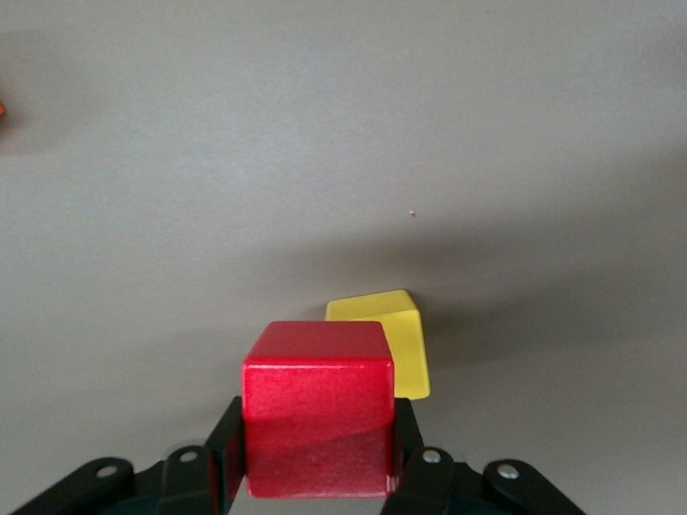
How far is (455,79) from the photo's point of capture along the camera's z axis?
23.9 centimetres

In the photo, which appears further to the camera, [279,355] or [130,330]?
[130,330]

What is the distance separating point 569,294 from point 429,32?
180mm

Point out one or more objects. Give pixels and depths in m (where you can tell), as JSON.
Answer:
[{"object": "yellow cube", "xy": [392, 338]}, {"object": "deep red block", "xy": [317, 420], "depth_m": 0.144}]

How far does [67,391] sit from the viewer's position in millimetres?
267

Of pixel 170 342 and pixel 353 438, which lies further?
pixel 170 342

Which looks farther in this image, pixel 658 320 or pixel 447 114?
pixel 658 320

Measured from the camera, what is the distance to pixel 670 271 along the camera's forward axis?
26.0 centimetres

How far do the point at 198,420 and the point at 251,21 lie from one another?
0.808 feet

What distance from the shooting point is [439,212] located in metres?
0.25

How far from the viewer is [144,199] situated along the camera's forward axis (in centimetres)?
24.8

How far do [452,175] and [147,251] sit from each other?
0.19 meters

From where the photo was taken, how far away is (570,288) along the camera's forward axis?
260 mm

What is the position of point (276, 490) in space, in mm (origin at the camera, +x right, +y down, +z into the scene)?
(-25, 80, 145)

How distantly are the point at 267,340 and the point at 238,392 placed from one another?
124 mm

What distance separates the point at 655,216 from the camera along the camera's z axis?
25.4cm

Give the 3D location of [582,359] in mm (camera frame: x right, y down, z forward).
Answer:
(153, 64, 268)

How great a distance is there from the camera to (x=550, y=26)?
235 millimetres
